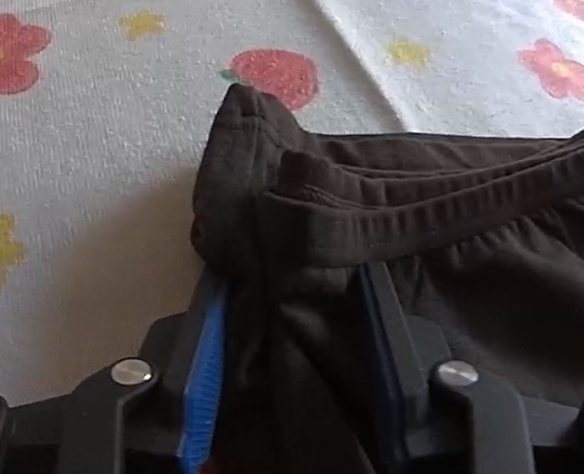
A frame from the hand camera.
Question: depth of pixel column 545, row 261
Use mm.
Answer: 137 mm

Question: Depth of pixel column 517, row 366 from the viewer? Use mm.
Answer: 127 mm

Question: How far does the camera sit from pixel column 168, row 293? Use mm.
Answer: 131 mm

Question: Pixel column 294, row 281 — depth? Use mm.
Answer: 117 mm

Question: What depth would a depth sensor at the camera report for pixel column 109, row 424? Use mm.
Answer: 68 mm

